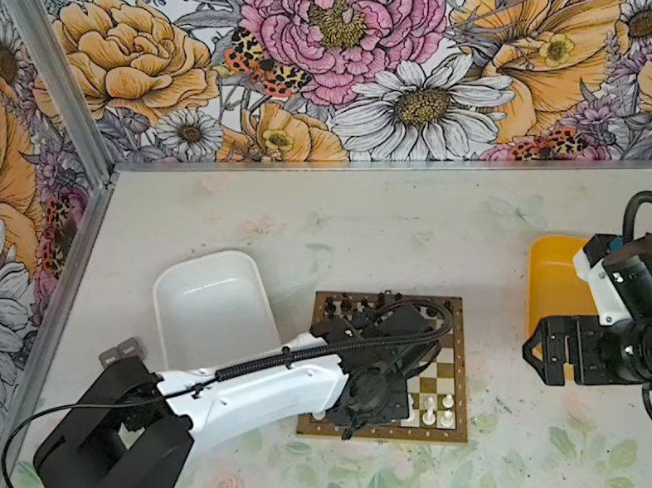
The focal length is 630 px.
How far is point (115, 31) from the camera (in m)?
1.06
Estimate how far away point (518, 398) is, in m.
0.94
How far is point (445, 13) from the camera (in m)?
1.04
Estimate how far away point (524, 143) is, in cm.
126.9
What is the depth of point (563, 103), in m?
1.19
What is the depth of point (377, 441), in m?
0.89
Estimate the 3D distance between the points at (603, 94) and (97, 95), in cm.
93.7
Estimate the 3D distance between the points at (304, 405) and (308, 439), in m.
0.34
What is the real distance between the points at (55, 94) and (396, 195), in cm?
63.4
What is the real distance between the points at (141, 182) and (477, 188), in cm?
65.9
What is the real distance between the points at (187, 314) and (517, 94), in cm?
70.3
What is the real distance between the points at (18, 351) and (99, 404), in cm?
64.4
